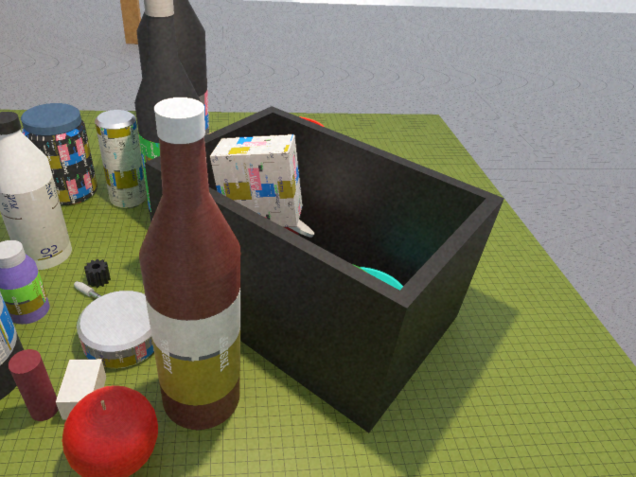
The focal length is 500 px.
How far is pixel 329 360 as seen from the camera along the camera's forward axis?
18.07 inches

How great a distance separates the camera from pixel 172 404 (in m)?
0.44

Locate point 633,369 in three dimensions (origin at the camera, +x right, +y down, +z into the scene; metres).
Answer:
(0.344, 0.144, 0.575)

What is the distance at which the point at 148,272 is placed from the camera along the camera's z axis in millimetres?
347

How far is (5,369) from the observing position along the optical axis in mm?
447

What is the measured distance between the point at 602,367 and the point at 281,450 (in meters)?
0.37

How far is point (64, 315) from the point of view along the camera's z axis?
54.3 cm

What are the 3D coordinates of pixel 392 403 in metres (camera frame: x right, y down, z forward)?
(0.073, 0.165, 0.504)

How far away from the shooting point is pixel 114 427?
37.8 centimetres

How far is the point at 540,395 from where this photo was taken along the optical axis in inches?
21.00

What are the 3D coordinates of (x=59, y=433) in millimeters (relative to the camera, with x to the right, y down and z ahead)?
(-236, 178, 436)

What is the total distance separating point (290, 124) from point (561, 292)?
0.41 m

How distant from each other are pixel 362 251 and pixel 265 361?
192mm

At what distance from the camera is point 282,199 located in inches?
19.03

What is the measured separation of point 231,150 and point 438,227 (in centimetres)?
23.8

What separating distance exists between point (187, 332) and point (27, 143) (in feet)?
1.05

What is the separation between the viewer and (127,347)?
481 millimetres
